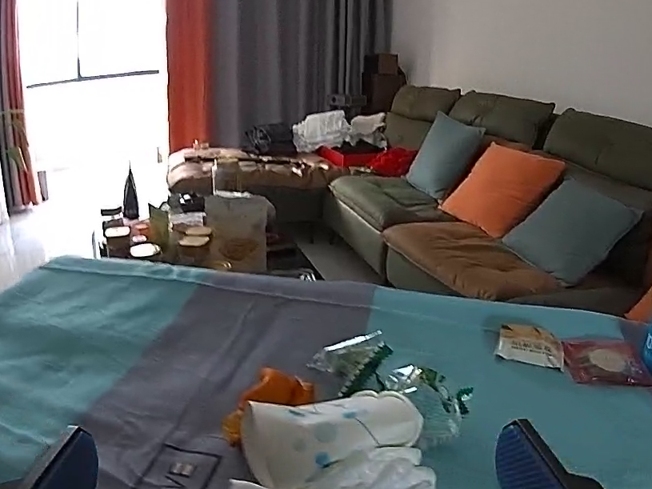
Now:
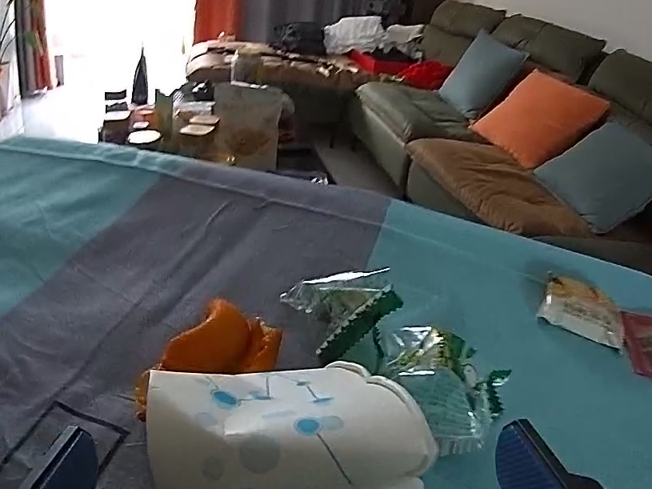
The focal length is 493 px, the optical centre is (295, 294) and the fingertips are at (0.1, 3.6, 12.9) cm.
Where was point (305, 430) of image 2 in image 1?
[348, 417]
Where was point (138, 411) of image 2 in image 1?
[230, 441]
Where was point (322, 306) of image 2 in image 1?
[338, 365]
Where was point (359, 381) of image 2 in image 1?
[373, 398]
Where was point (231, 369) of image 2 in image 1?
[290, 405]
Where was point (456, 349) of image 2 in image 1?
[431, 376]
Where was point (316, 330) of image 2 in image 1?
[336, 383]
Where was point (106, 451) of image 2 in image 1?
[209, 469]
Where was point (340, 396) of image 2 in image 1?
[363, 399]
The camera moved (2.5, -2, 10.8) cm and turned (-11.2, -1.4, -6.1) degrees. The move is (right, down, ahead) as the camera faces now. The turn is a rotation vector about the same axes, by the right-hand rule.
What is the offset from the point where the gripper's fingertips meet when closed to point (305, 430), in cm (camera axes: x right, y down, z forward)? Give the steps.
Same point in image 1: (348, 417)
Lens distortion: small
Corrected for the turn = (348, 417) rotated by (11.2, 1.4, 6.1) degrees = (350, 324)
Shift in y = 324 - 430 = -106 px
Pixels from centre = 324 - 294 = 30 px
Depth = (focal length * move down - pixels from centre * move ahead) / shift = (493 * (-2) - 30 * 10.8) / (-106) = (-986 - 324) / (-106) = -1310 / (-106) = 12.4 cm
Right of the camera = (x - centre x) * depth / focal length = (305 - 295) * 12.4 / 493 = 0.3 cm
Down from the camera = (y - centre y) * depth / focal length = (430 - 294) * 12.4 / 493 = 3.4 cm
Offset = (right, down, depth) - fingertips = (0.3, 3.4, 12.4) - (0.1, 3.6, 12.9) = (0.2, -0.2, -0.5) cm
Is that point where the fingertips would close? yes
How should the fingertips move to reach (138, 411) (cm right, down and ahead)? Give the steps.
Same point in image 1: (230, 441)
Lens distortion: small
Corrected for the turn = (230, 441) rotated by (11.2, 1.4, 6.1) degrees = (235, 334)
Shift in x = 235 - 138 = 97 px
Pixels from centre = 235 - 295 = -60 px
Depth = (focal length * move right - pixels from centre * move ahead) / shift = (493 * 2.5 - (-60) * 10.8) / 97 = (1232.5 - (-648)) / 97 = 1880.5 / 97 = 19.4 cm
Right of the camera ~ -6.5 cm
Down from the camera ~ 4.9 cm
Offset = (right, down, depth) - fingertips = (-6.5, 4.9, 19.4) - (0.1, 3.6, 12.9) = (-6.6, 1.3, 6.5) cm
Is that point where the fingertips would close? no
